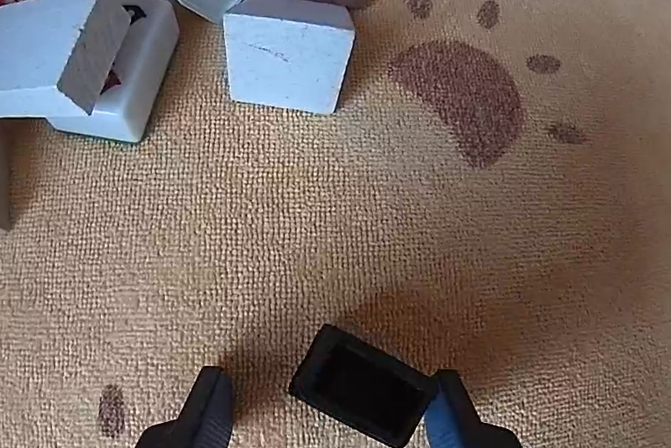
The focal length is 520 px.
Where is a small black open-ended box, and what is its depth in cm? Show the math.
Location: (346, 379)
Opposite edges: (305, 356), (420, 418)
Size in the image = √((420 − 305)² + (418 − 356)²) = 131 px
Physical size ≈ 2.8 cm
Distance = focal length × physical size ÷ size in the image = 520 × 2.8 ÷ 131 = 11.1 cm
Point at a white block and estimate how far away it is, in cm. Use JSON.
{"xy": [290, 49], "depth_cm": 11.4}
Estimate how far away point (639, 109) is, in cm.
16.0
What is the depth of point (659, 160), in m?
0.15
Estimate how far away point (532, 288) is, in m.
0.14
